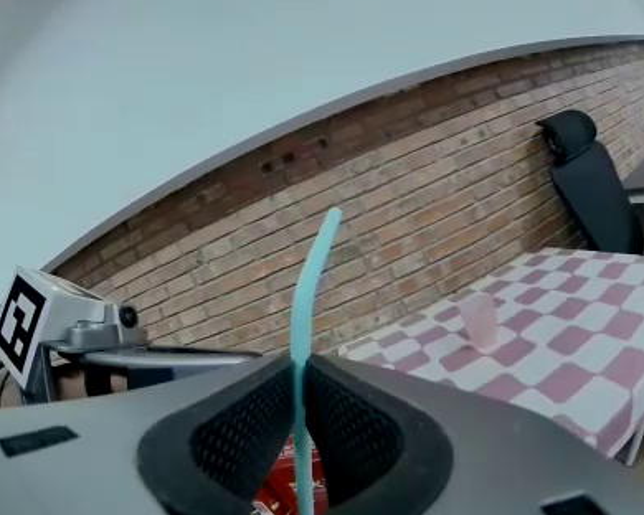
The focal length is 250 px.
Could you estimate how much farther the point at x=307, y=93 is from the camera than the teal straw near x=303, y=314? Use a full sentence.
Along the optical axis, the point at x=307, y=93 is offset behind the teal straw near x=303, y=314 by 0.476 m.
